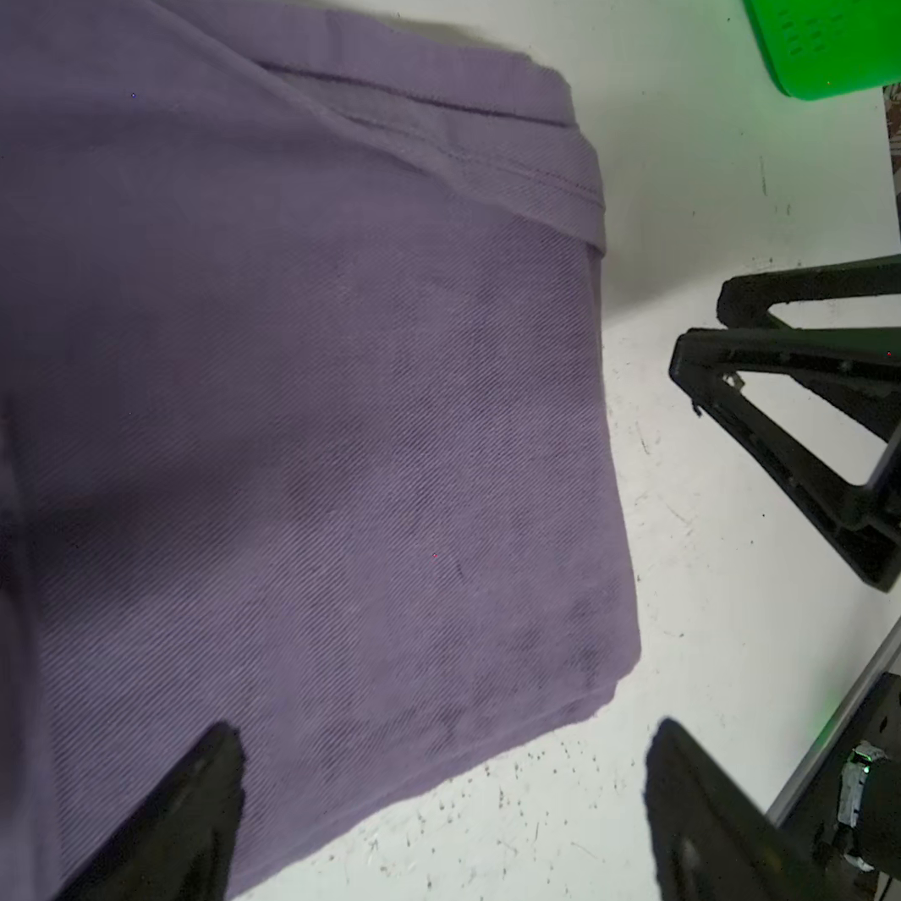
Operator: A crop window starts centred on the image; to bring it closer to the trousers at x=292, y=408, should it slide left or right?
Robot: Left.
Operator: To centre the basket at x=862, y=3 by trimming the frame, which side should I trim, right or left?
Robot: Left.
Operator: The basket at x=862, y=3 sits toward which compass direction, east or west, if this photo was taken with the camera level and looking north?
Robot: East.
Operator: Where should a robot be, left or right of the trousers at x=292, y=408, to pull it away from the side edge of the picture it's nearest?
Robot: Right.
